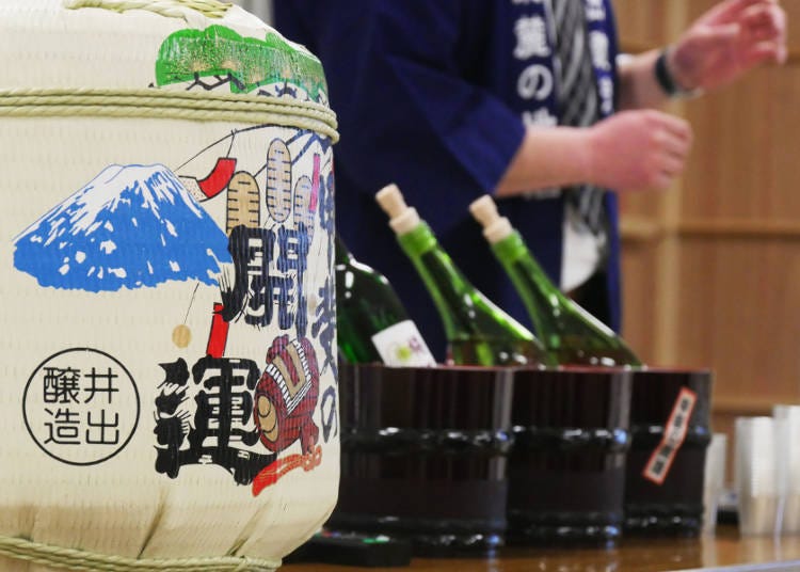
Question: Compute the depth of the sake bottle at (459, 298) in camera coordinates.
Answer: approximately 1.8 metres

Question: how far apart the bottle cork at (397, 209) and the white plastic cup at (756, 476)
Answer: approximately 0.4 metres

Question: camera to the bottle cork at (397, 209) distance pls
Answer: approximately 1.7 metres

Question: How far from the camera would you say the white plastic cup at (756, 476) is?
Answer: approximately 1.9 metres

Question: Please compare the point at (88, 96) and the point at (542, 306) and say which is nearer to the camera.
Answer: the point at (88, 96)

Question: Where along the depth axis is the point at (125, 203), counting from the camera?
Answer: approximately 1.3 metres

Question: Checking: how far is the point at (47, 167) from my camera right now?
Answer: approximately 1.3 metres

